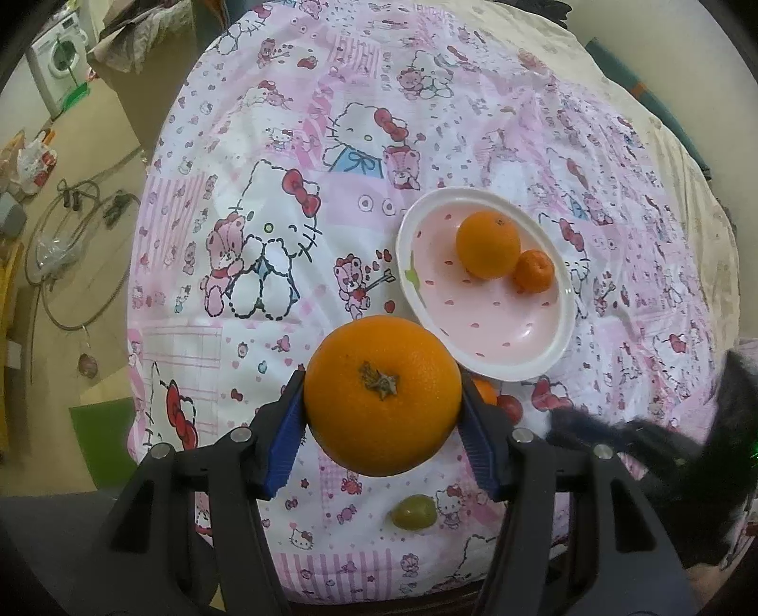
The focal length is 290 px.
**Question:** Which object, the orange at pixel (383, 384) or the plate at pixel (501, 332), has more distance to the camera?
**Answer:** The plate

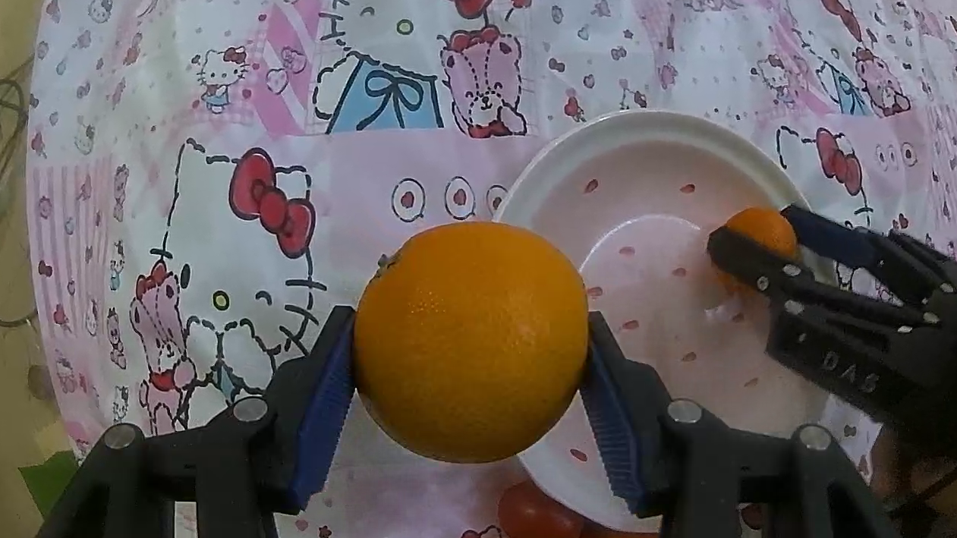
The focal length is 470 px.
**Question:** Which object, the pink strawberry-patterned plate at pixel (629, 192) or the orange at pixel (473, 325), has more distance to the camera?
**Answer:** The pink strawberry-patterned plate

